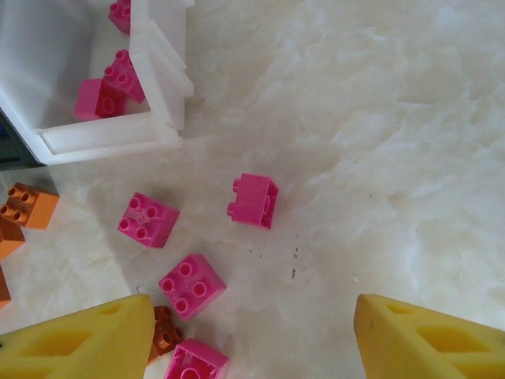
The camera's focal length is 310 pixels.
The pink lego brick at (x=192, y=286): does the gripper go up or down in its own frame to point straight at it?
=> Down.
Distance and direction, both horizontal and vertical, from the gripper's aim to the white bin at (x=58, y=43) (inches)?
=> Left: 6.5 inches, up: 2.9 inches.
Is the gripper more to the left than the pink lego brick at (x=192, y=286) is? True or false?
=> False.
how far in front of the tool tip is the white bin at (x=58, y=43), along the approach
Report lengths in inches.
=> 8.8 inches.
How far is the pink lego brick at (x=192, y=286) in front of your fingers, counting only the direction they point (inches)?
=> 3.5 inches.
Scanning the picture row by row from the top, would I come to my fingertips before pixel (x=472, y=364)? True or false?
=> True.
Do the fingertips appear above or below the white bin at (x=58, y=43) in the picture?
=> Below.
